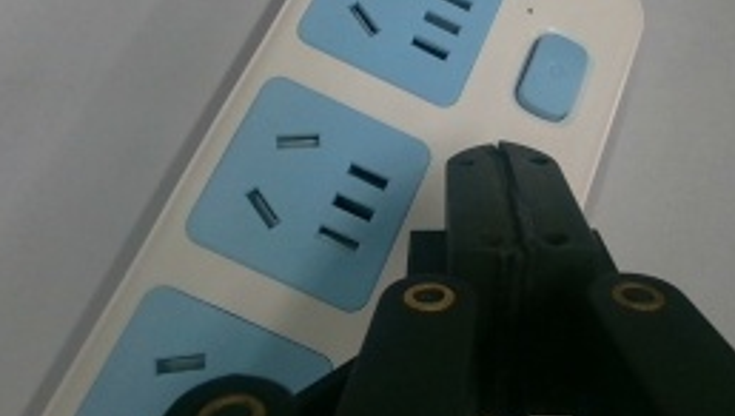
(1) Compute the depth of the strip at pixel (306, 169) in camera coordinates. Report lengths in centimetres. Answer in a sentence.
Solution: The camera is separated from the strip at pixel (306, 169) by 11.6 cm.
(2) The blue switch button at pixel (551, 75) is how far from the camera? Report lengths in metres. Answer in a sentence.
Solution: In this image, the depth of the blue switch button at pixel (551, 75) is roughly 0.121 m.
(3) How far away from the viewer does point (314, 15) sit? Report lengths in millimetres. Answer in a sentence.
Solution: In this image, the depth of point (314, 15) is roughly 122 mm.
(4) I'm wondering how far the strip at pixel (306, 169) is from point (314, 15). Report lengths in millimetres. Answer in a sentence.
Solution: The distance separating point (314, 15) and the strip at pixel (306, 169) is roughly 32 mm.
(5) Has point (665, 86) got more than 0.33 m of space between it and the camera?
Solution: No
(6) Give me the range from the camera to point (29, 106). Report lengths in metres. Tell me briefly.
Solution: The distance from the camera to point (29, 106) is 0.145 m.
